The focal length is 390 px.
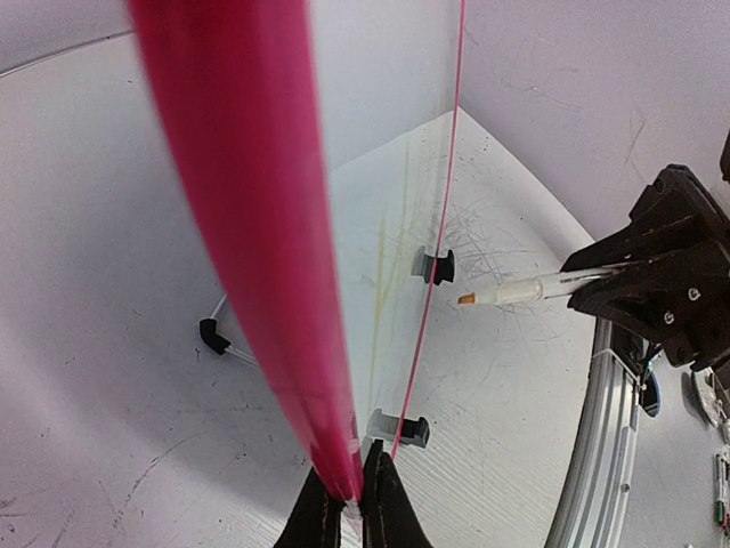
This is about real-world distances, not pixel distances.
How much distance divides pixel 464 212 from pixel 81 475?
454 mm

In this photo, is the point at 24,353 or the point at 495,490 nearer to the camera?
the point at 24,353

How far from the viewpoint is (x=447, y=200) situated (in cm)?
45.4

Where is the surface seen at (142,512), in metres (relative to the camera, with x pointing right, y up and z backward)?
(-0.123, -0.141, -0.170)

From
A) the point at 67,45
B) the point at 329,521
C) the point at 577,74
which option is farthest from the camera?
the point at 577,74

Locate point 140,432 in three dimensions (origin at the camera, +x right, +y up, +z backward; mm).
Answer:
(-129, -99, -195)

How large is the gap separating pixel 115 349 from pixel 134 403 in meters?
0.037

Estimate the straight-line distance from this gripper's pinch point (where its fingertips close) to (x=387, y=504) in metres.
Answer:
0.027

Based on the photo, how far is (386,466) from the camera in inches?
3.21

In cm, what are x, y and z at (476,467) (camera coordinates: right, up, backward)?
(10.0, -16.5, -28.1)

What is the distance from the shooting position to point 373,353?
0.292 m

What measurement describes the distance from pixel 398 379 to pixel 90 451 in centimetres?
22.7

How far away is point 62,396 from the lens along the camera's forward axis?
0.181 meters

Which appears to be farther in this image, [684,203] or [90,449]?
[90,449]

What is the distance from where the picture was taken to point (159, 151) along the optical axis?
30.7 centimetres

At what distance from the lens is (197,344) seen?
0.241m

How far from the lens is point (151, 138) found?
0.311 m

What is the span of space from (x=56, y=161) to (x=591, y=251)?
380 millimetres

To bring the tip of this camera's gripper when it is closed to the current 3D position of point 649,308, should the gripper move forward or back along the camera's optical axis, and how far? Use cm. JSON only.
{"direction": "forward", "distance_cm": 6.2}

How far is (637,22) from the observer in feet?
1.356

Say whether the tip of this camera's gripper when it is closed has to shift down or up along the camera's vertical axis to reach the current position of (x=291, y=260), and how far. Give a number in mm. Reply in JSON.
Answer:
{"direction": "up", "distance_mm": 52}

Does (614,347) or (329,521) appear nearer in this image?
(329,521)

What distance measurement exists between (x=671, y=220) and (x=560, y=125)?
21.12 inches

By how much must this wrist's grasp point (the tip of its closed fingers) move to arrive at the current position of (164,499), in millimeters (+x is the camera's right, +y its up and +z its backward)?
(-112, -84, -87)

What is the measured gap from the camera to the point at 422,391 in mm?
300

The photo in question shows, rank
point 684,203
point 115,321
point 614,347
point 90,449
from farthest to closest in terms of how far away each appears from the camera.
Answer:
point 614,347 > point 115,321 > point 90,449 > point 684,203
